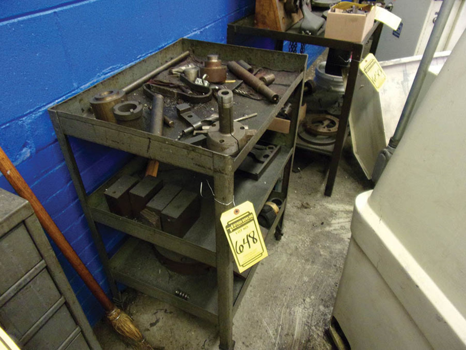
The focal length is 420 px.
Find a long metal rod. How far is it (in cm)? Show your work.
Pixel: (154, 73)
Edge pixels: (124, 91), (188, 52)
Size in pixels = √((188 - 124)² + (91 - 52)²) = 75 px
Real size ≈ 26.1 cm
Depth = focal length · real size / size in pixels = 420 · 26.1 / 75 = 146.2 cm
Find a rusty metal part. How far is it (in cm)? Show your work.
Pixel: (175, 93)
Edge pixels: (143, 88), (210, 99)
Size in pixels = √((210 - 143)² + (99 - 88)²) = 68 px
Real size ≈ 22.3 cm
Depth = focal length · real size / size in pixels = 420 · 22.3 / 68 = 137.7 cm
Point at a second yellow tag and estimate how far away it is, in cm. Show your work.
Pixel: (244, 235)
Edge pixels: (237, 205), (251, 265)
Size in pixels = √((251 - 237)² + (265 - 205)²) = 62 px
Real size ≈ 17.3 cm
Depth = focal length · real size / size in pixels = 420 · 17.3 / 62 = 117.2 cm
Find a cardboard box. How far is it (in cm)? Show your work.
Pixel: (349, 22)
Edge pixels: (325, 27), (374, 17)
Size in pixels = √((374 - 325)² + (27 - 17)²) = 50 px
Real size ≈ 21.0 cm
Depth = focal length · real size / size in pixels = 420 · 21.0 / 50 = 176.4 cm
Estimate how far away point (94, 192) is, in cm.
142.4
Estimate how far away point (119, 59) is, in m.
1.393
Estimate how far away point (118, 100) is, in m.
1.185
